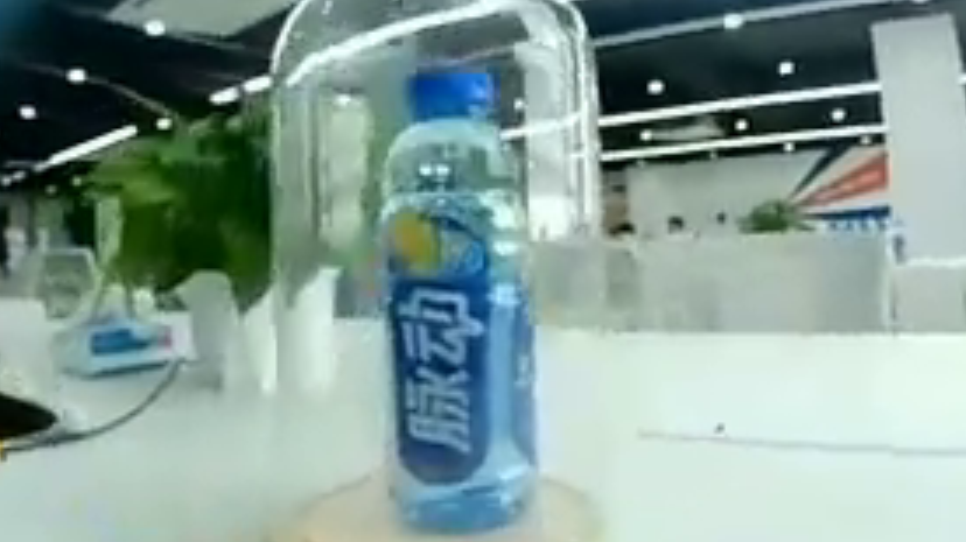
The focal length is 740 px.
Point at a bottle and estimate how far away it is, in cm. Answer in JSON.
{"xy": [453, 246], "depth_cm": 30.6}
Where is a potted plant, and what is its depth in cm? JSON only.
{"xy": [190, 187], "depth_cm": 67.8}
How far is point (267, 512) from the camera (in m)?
0.385
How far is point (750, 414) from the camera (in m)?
0.544
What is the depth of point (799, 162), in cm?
475.2
